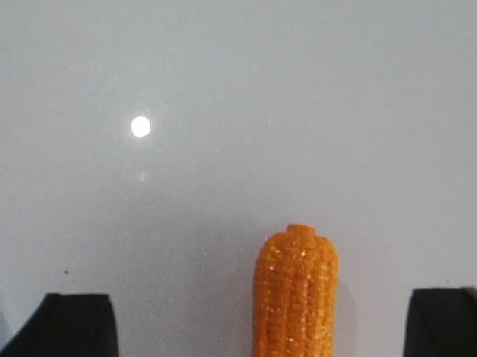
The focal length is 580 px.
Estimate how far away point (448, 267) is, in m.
0.35
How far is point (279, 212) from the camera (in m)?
0.37
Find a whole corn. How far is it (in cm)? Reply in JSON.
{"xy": [297, 261], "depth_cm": 30.8}
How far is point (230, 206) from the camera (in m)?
0.37
